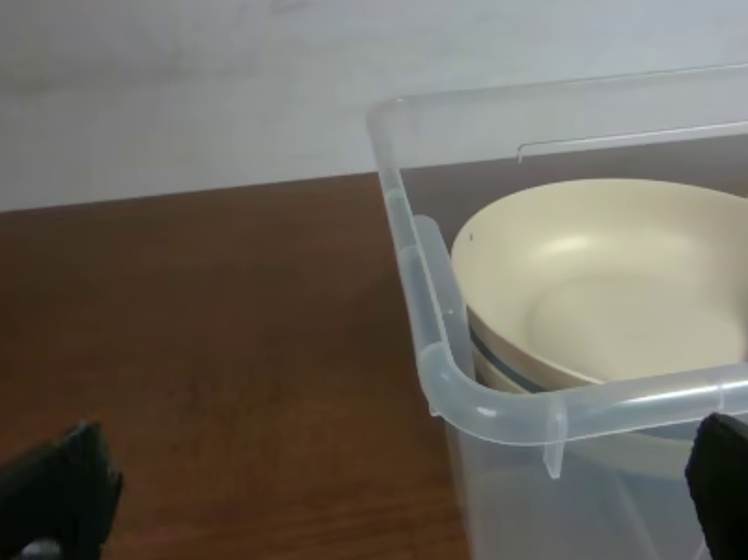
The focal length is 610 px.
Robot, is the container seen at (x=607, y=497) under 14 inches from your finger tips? yes
